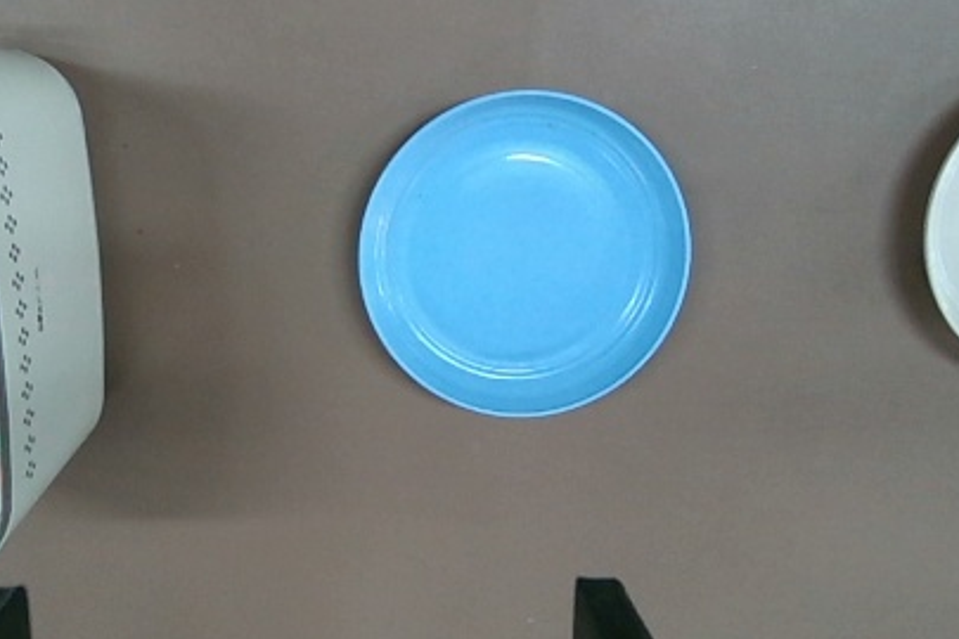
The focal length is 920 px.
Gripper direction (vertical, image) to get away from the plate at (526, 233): down.
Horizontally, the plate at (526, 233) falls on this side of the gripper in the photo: right
